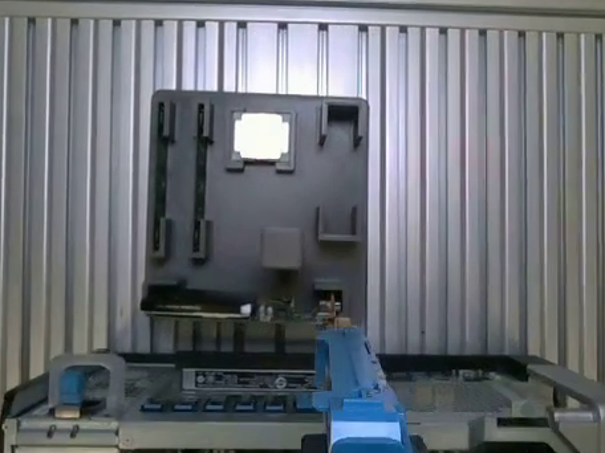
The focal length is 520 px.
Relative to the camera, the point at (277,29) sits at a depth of 51.7 centimetres.
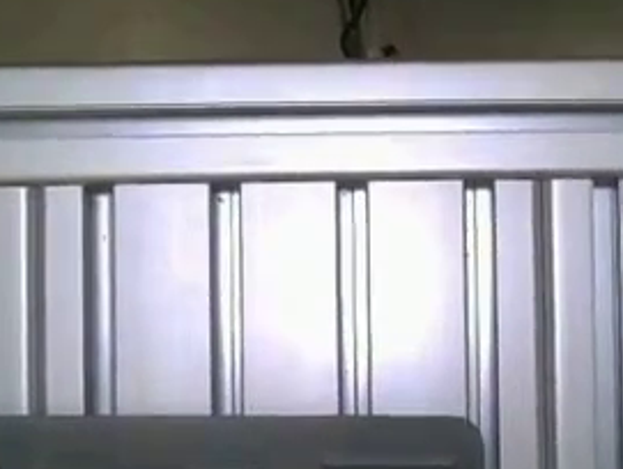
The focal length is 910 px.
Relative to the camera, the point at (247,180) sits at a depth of 28.8 centimetres.
